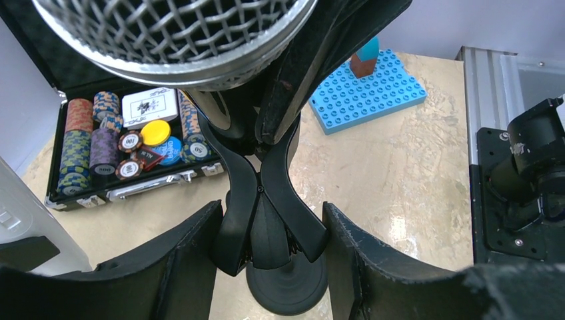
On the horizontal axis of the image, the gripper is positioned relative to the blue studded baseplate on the left.
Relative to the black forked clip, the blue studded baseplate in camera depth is farther.
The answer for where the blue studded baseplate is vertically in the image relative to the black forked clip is up.
